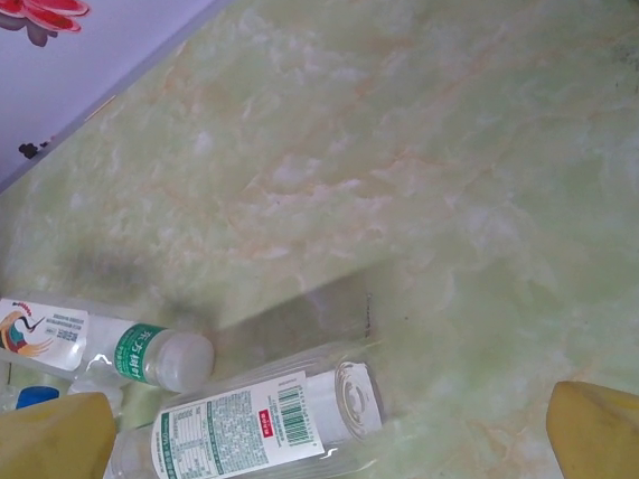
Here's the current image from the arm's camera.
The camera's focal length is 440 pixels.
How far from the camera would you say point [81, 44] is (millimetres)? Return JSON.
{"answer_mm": 431}
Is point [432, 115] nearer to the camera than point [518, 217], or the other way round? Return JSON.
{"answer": "point [518, 217]"}
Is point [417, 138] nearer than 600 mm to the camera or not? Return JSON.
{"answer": true}
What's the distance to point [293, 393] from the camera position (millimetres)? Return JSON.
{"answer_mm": 204}
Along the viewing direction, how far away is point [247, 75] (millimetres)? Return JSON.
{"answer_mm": 356}
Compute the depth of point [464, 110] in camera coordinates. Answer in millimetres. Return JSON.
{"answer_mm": 256}
